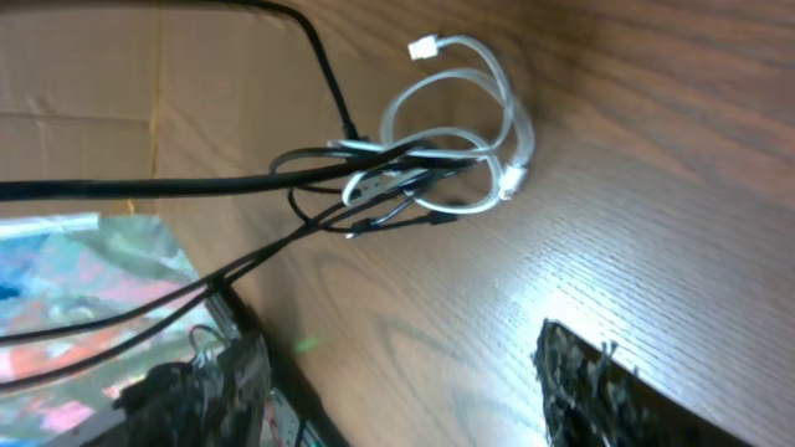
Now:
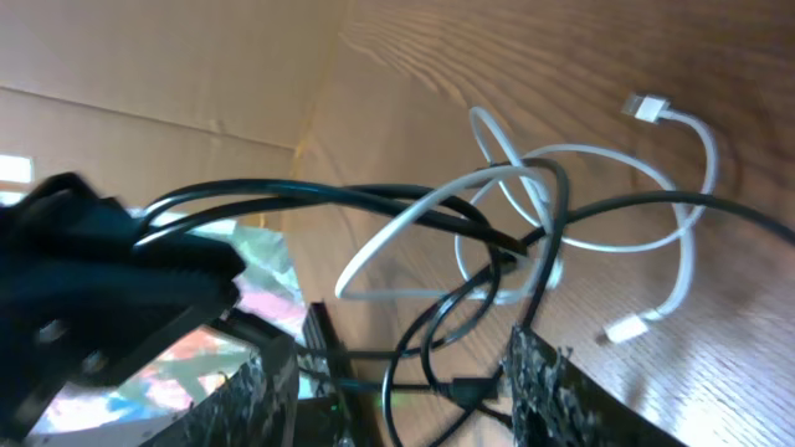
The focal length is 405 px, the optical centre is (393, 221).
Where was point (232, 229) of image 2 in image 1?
[96, 222]
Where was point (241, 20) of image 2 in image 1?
out of view
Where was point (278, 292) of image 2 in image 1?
[172, 278]
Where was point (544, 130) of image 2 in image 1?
[389, 51]
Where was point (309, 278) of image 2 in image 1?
[203, 256]
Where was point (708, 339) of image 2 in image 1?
[541, 205]
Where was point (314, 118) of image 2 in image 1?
[162, 82]
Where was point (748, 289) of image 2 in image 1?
[561, 156]
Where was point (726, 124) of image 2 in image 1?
[528, 19]
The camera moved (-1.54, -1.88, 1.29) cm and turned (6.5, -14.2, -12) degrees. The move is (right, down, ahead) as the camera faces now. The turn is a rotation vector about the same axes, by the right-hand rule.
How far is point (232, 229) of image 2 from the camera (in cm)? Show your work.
In image 1: (96, 222)
Lens distortion: small
Without the rotation = (96, 222) rotated by (-6.5, 14.2, 12) degrees = (229, 221)
Parallax in y = 221 - 229 = -8 px, too small to triangulate
Depth by eye ≈ 94.9 cm
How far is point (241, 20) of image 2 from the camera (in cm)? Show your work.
In image 1: out of view, so can't triangulate
Depth by eye ≈ 73.7 cm
